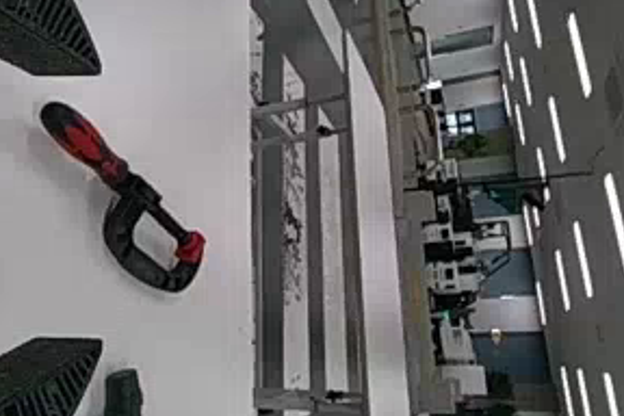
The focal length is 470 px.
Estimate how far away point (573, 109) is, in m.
7.136
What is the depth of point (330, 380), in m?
3.216
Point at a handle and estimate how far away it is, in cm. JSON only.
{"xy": [68, 126], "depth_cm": 30.9}
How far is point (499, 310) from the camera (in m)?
11.867
